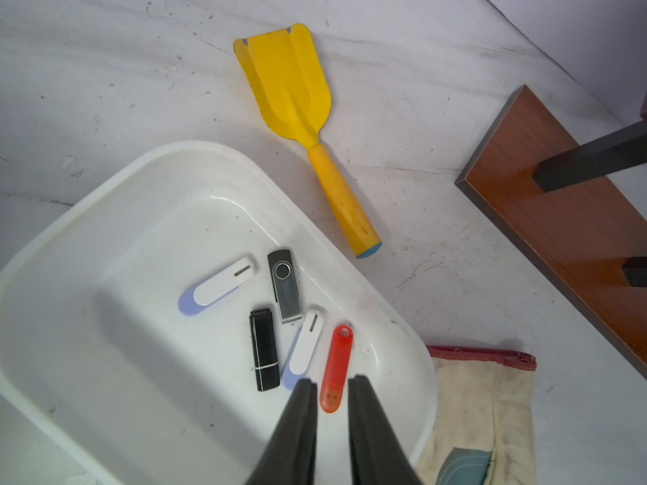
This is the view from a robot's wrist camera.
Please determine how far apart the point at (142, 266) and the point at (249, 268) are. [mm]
77
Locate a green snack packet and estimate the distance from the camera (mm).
not in this picture
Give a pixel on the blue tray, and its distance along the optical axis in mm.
not visible
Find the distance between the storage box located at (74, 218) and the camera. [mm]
159
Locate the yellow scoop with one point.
(296, 91)
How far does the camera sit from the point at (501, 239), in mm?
294
